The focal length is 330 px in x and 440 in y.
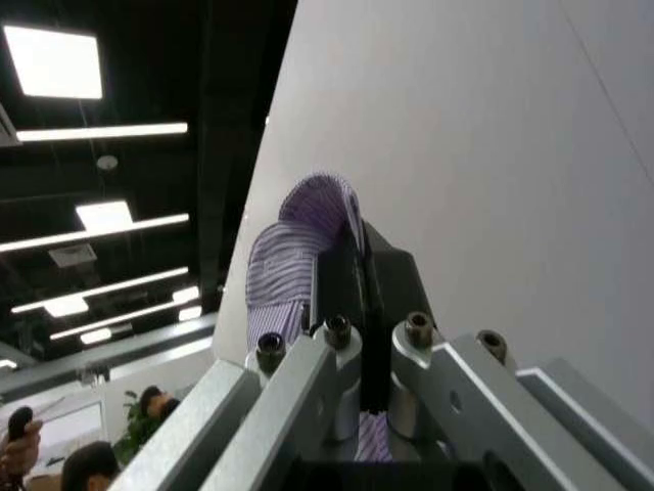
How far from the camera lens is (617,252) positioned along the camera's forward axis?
523mm

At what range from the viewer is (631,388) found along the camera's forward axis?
539 mm

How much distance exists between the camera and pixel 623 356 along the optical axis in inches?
21.31

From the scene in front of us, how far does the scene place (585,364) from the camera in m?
0.596

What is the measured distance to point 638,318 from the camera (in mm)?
515

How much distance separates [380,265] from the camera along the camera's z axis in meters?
0.125

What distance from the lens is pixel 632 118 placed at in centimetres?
47.2

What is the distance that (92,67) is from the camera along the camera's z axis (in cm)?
307.1

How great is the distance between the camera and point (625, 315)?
0.529m
